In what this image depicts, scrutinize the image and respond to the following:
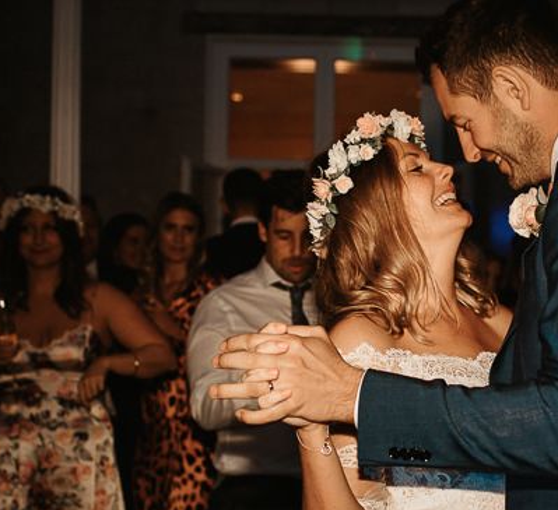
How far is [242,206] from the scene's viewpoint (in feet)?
17.2

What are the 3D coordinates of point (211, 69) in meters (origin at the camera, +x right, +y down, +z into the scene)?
(-0.51, -1.41, 9.43)

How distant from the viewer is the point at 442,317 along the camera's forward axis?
2505mm

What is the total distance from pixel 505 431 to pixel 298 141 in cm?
884

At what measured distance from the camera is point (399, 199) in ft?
8.12

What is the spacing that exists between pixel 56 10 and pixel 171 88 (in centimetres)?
307

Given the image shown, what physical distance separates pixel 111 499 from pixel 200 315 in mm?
693

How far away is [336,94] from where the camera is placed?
32.6ft

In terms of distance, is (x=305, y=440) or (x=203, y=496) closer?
(x=305, y=440)

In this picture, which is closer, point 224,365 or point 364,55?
point 224,365

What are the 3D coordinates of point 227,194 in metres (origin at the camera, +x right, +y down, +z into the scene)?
(-0.22, -0.26, 5.26)

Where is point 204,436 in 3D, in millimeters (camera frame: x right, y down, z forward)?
(-294, 723, 4879)

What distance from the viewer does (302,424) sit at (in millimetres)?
1724

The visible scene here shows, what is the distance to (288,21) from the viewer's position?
373 inches

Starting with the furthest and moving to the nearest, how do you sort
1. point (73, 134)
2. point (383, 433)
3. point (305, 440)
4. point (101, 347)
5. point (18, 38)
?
1. point (18, 38)
2. point (73, 134)
3. point (101, 347)
4. point (305, 440)
5. point (383, 433)

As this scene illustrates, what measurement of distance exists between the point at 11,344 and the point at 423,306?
6.48 feet

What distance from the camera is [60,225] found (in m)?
4.34

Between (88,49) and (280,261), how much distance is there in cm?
588

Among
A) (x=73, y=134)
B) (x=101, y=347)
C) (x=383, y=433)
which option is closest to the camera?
(x=383, y=433)

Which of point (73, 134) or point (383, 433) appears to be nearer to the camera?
point (383, 433)

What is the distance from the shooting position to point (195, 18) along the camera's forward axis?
938cm

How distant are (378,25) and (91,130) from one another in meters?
2.31

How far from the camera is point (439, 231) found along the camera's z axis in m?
2.47
